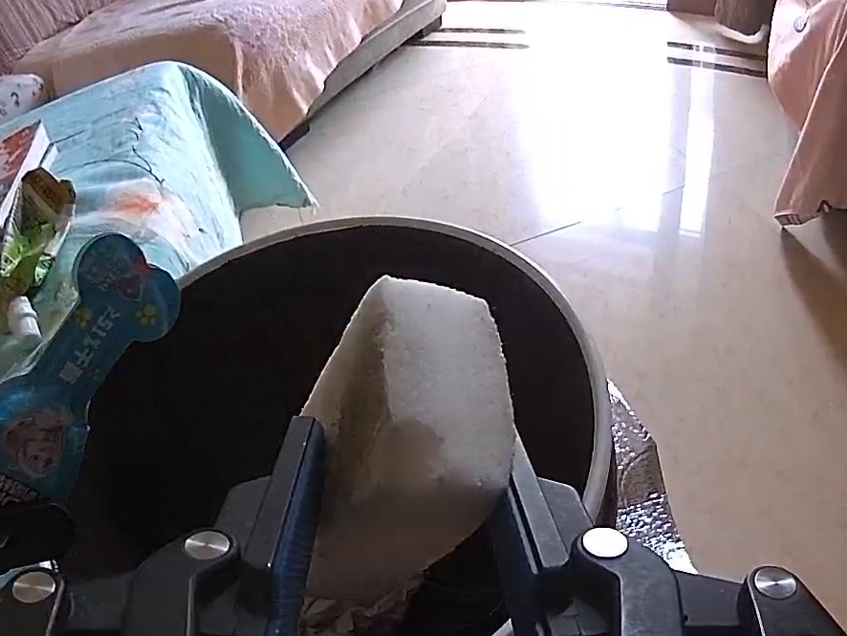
Input: what is distance of the round dark trash bin to the camera
Output: 260 mm
Input: Do you know how wide the white foam block is?
Output: 36 mm
Input: Tell me the distance from the viewpoint to the white foam block.
Output: 100 mm
